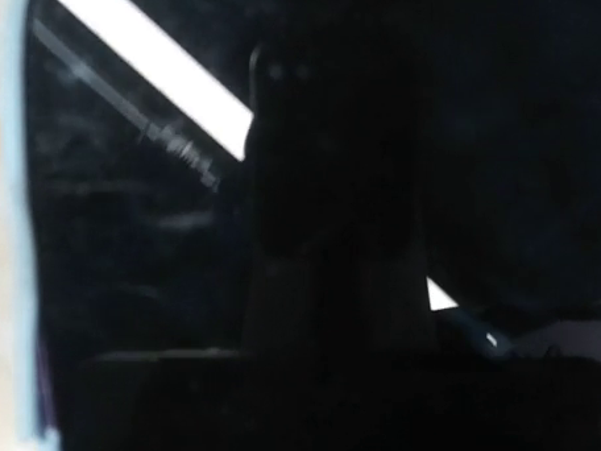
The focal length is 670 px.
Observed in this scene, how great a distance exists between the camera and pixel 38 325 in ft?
0.632

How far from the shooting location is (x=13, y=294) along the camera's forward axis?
0.196m

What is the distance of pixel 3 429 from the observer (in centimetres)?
18.4

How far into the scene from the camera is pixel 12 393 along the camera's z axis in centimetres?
18.8

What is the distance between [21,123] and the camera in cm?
20.9

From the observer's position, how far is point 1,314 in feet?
0.636
